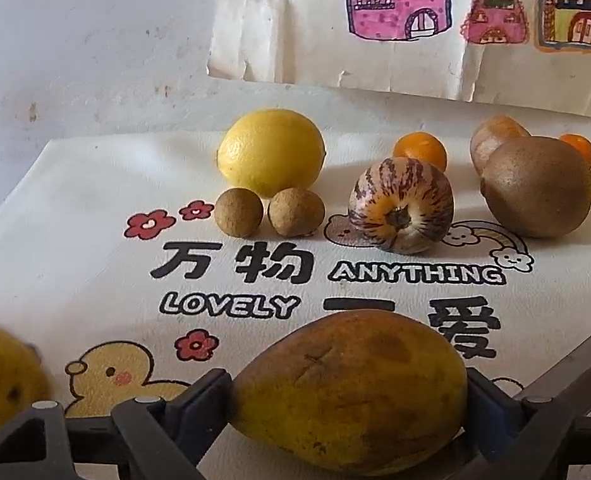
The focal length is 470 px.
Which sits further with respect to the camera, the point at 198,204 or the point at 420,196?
the point at 198,204

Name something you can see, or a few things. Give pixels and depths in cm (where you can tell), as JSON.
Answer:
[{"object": "browner pear", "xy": [351, 391], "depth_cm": 11.8}, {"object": "small orange", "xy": [422, 150]}, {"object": "big brown fruit", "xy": [538, 187], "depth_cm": 22.1}, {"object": "lemon", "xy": [270, 150], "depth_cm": 25.8}, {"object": "purple-striped fruit", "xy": [402, 206], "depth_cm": 22.1}]

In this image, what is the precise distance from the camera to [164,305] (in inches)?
8.73

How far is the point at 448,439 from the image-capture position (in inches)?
4.52

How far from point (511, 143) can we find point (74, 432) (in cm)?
24.3

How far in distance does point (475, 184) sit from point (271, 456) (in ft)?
0.72

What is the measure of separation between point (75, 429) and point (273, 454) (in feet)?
0.29

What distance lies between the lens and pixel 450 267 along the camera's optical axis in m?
0.23

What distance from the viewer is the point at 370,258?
24.1 cm

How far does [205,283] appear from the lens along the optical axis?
0.23 meters

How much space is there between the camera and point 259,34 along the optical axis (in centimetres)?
32.4

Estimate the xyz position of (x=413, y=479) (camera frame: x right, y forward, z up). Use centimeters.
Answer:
(3.5, 12.9, -7.3)

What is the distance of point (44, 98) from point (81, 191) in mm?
146

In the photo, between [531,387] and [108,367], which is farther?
[108,367]

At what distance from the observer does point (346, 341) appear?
0.395ft

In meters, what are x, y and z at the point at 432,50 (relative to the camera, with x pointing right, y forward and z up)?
(0.096, 0.313, 0.138)

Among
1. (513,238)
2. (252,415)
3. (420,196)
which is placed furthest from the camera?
(513,238)

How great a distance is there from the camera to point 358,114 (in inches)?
13.99
